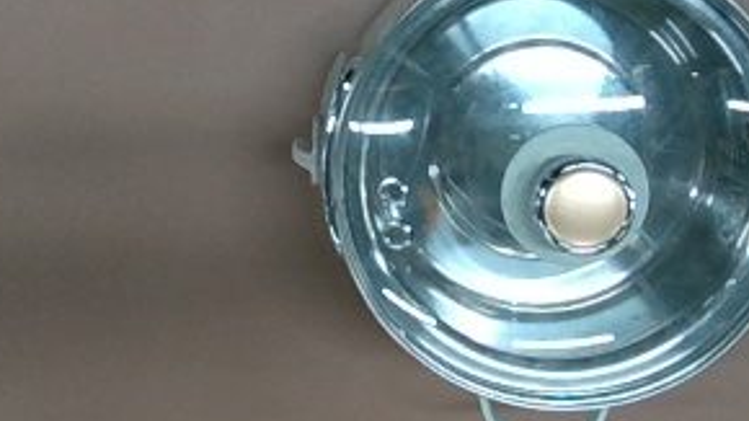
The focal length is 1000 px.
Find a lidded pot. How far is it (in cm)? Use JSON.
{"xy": [572, 200], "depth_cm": 45.7}
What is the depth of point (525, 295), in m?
0.592
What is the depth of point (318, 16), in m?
0.637
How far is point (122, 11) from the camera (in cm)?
64.3
